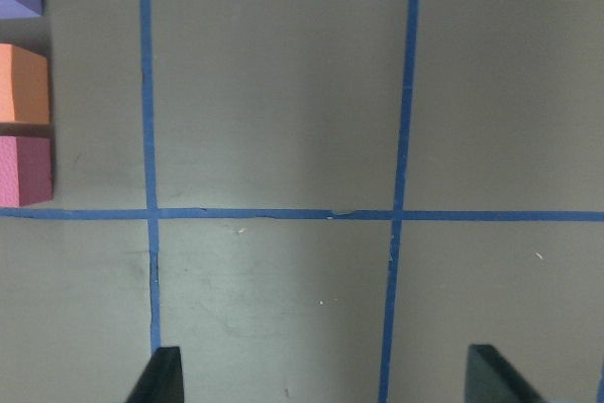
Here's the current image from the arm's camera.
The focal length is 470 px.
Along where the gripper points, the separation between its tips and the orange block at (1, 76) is 10 in.
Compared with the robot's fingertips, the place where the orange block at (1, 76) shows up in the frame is higher.
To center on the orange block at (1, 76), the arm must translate left.
